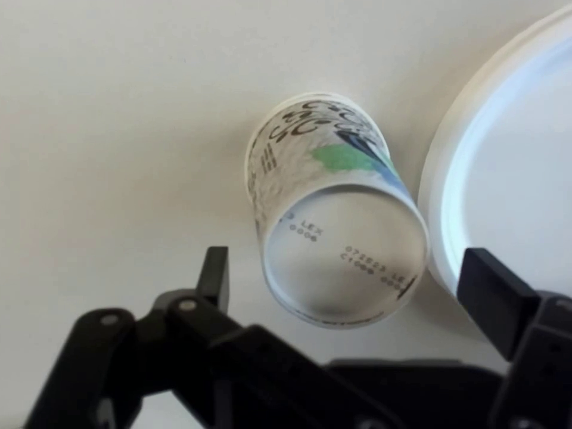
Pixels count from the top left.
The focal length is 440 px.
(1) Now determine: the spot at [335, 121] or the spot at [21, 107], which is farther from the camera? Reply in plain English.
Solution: The spot at [21, 107] is the farther one.
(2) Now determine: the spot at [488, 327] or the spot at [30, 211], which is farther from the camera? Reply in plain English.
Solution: The spot at [30, 211] is the farther one.
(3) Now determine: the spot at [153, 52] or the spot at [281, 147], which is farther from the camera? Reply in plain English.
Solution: The spot at [153, 52] is the farther one.
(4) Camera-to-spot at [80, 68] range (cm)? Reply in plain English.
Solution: Its depth is about 25.3 centimeters.
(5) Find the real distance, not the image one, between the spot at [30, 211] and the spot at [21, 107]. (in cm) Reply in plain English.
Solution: They're about 6.9 centimeters apart.
